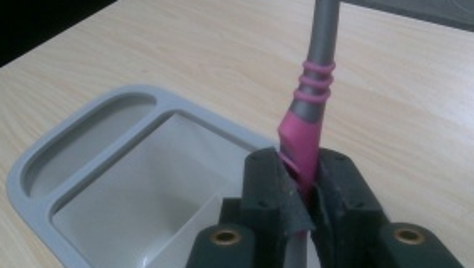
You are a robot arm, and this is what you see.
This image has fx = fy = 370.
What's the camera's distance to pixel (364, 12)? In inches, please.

15.5

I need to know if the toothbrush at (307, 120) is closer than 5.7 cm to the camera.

no

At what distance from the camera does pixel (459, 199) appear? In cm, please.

22.5

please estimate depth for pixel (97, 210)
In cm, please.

15.4

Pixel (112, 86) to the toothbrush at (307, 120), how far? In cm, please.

33.7

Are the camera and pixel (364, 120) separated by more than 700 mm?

no

